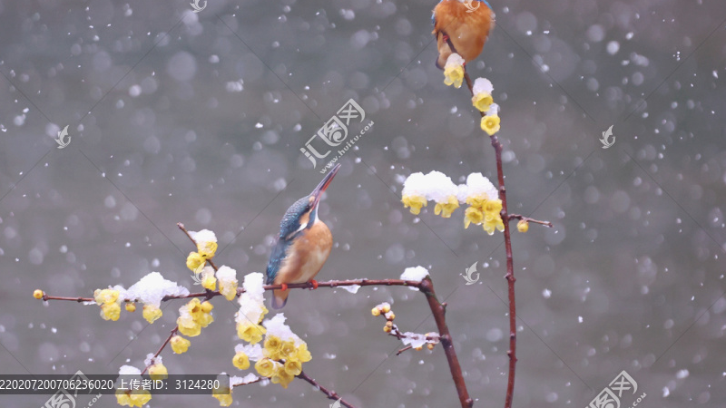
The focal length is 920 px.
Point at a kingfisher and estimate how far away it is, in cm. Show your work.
Location: (300, 244)
Endpoints: (277, 307), (337, 164)
Span in the image = √((337 - 277)² + (307 - 164)²) = 155 px
Real span ≈ 16.1 cm
Distance from the camera = focal length × real span / span in the image = 920 × 16.1 / 155 = 95.6 cm
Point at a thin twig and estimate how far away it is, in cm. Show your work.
Location: (161, 348)
Endpoints: (141, 374), (177, 327)
Span in the image = √((177 - 141)² + (374 - 327)²) = 59 px
Real span ≈ 5.4 cm
Distance from the camera = focal length × real span / span in the image = 920 × 5.4 / 59 = 84.2 cm
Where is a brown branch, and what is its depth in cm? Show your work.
Location: (273, 287)
Endpoints: (42, 298), (417, 282)
Span in the image = √((417 - 42)² + (298 - 282)²) = 375 px
Real span ≈ 34.4 cm
Distance from the camera = focal length × real span / span in the image = 920 × 34.4 / 375 = 84.4 cm
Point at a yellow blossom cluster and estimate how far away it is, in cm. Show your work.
Location: (455, 198)
Endpoints: (404, 185), (500, 209)
Span in the image = √((500 - 404)² + (209 - 185)²) = 99 px
Real span ≈ 9.1 cm
Distance from the camera = focal length × real span / span in the image = 920 × 9.1 / 99 = 84.6 cm
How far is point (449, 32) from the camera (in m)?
0.997
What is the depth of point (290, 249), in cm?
94.2
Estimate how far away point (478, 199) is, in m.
0.839
